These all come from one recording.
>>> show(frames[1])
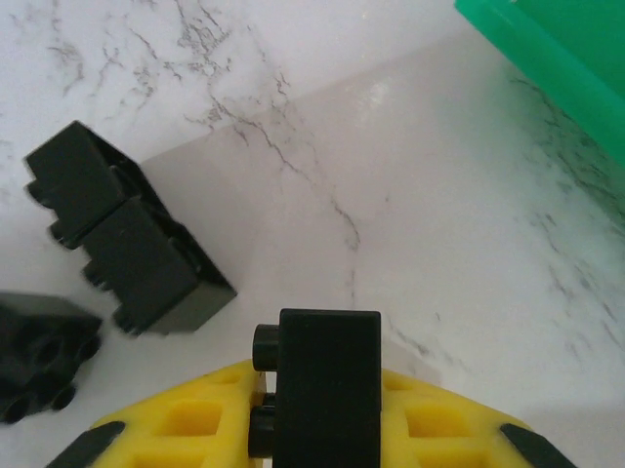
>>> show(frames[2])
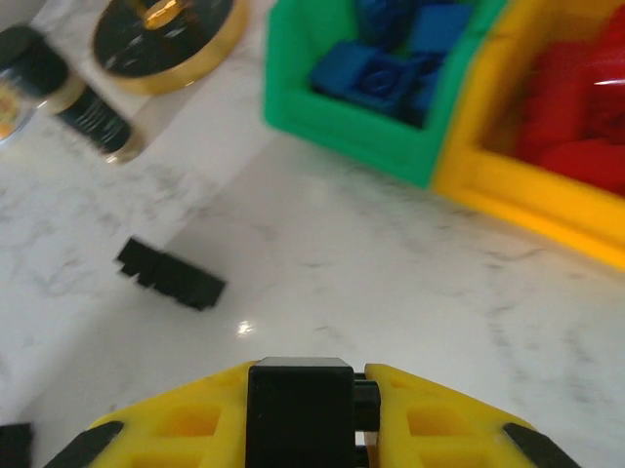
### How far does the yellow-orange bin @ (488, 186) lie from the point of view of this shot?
The camera is 18.9 cm from the yellow-orange bin @ (488, 186).

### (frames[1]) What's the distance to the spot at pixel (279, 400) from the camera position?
The camera is 6.7 cm from the spot at pixel (279, 400).

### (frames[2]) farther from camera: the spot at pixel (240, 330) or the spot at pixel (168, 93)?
The farther one is the spot at pixel (168, 93).

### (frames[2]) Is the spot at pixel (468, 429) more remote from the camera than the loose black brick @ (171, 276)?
no

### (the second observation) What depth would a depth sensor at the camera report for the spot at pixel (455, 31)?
It's 23.2 cm away.

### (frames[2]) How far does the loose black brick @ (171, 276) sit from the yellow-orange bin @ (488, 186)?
Best guess: 18.2 cm.

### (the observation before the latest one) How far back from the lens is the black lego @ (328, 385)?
Looks like 6.7 cm.

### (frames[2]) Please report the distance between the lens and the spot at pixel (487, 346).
Its depth is about 19.8 cm.

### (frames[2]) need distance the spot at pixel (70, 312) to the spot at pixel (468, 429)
Estimated: 29.5 cm.

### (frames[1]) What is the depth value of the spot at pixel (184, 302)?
I'd say 9.6 cm.

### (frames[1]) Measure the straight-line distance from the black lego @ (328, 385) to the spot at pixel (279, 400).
roughly 0.9 cm

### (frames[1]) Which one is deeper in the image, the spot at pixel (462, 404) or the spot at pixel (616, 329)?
The spot at pixel (616, 329).

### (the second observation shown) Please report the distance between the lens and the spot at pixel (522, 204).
18.4 cm or so.

